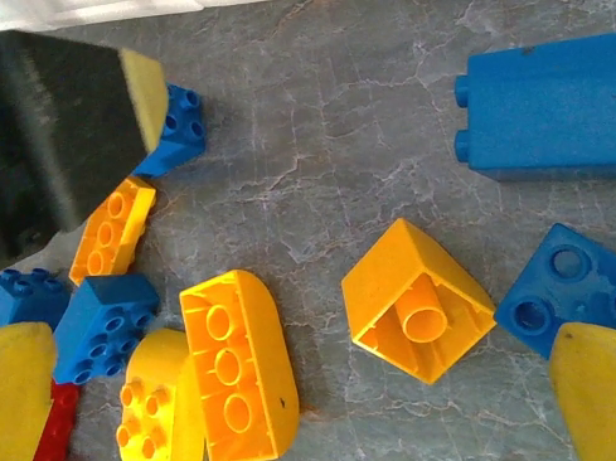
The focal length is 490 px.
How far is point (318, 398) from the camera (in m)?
0.18
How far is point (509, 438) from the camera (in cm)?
14.3
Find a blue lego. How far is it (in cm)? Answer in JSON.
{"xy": [553, 108], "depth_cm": 12.0}
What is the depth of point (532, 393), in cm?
14.2
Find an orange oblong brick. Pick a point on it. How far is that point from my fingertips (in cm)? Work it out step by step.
Where the fingertips would meet: at (304, 347), depth ≈ 9.3 cm
Orange oblong brick: at (416, 307), depth ≈ 14.1 cm
Forward = object depth − fingertip depth = 14.1 − 9.3 = 4.8 cm
Right of the fingertips ≈ 3.2 cm
Down from the fingertips ≈ 0.7 cm
Distance = √(forward² + right² + down²) = √(4.8² + 3.2² + 0.7²) = 5.8 cm
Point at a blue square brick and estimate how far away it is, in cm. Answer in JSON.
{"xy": [108, 316], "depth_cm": 21.2}
